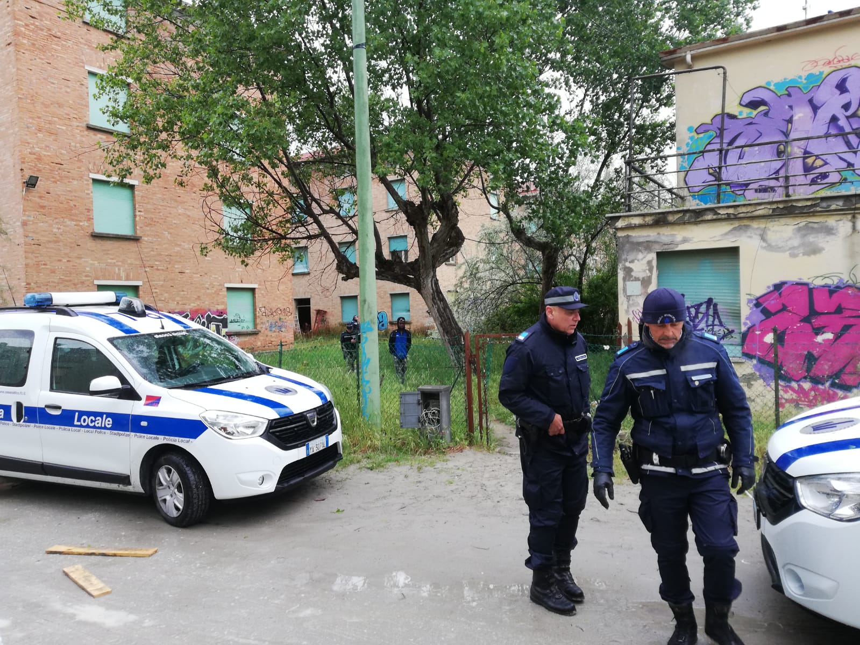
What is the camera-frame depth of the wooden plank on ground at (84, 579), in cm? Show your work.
Opposite edges: (68, 566), (104, 595)
Physical span across the line of sight ~ 30.2 cm
Apparent span = sqrt((104 - 68)**2 + (595 - 566)**2) = 46 px
Focal length ~ 600 px
Distance = focal length * physical span / apparent span = 600 * 30.2 / 46 = 393.9 cm
